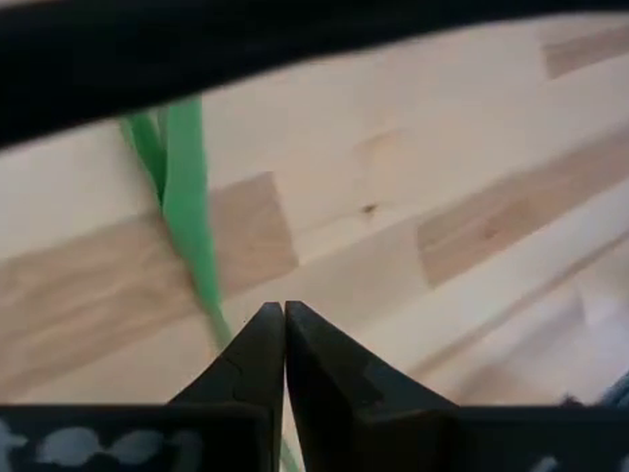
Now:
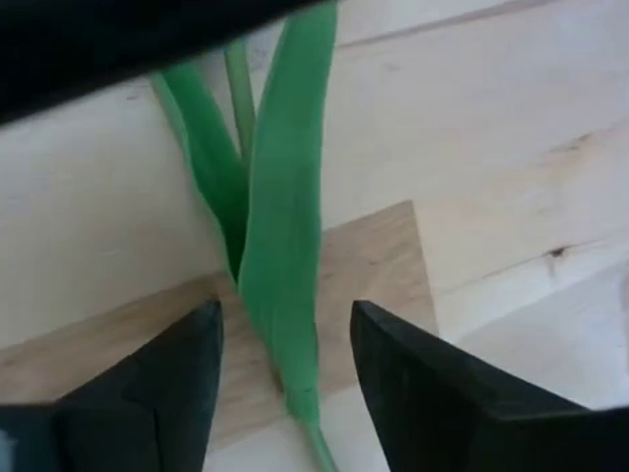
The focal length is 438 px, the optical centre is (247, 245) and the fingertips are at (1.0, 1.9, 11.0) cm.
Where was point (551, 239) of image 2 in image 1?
[364, 200]
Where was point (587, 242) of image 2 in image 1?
[390, 201]
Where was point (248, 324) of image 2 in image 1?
[169, 249]
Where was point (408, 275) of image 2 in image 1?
[272, 220]
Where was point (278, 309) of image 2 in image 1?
[188, 236]
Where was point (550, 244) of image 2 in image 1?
[364, 202]
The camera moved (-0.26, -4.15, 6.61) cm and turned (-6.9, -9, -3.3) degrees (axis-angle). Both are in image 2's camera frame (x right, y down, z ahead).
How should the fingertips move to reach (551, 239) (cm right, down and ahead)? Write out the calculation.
In image 1: (364, 200)
Lens distortion: small
Corrected for the turn = (364, 200) rotated by (6.9, 9, 3.3) degrees = (449, 151)
Disparity in x = 449 - 551 = -102 px
Pixels from centre = 449 - 247 = 202 px
Depth = (focal length × move right - pixels from centre × move ahead) / disparity = (438 × (-0.26) - 202 × 6.61) / (-102) = (-113.88 - 1335.22) / (-102) = -1449.1 / (-102) = 14.2 cm
Right of the camera = (x - centre x) × depth / focal length = (551 - 247) × 14.2 / 438 = 9.9 cm
Down from the camera = (y - centre y) × depth / focal length = (239 - 245) × 14.2 / 438 = -0.2 cm
From the fingertips = (right, down, depth) - fingertips = (9.9, -0.2, 14.2) - (1.0, 1.9, 11.0) = (8.9, -2.1, 3.2) cm
Would closing now pinch that exact spot? no
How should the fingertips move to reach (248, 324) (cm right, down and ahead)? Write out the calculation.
In image 1: (169, 249)
Lens distortion: small
Corrected for the turn = (169, 249) rotated by (6.9, 9, 3.3) degrees = (240, 194)
Disparity in y = 194 - 324 = -130 px
Pixels from centre = 194 - 245 = -51 px
Depth = (focal length × move down - pixels from centre × move ahead) / disparity = (438 × (-4.15) - (-51) × 6.61) / (-130) = (-1817.7 - (-337.11)) / (-130) = -1480.59 / (-130) = 11.4 cm
Right of the camera = (x - centre x) × depth / focal length = (248 - 247) × 11.4 / 438 = 0.0 cm
Down from the camera = (y - centre y) × depth / focal length = (324 - 245) × 11.4 / 438 = 2.1 cm
From the fingertips = (right, down, depth) - fingertips = (0.0, 2.1, 11.4) - (1.0, 1.9, 11.0) = (-1.0, 0.2, 0.4) cm
Would closing now pinch that exact spot? yes
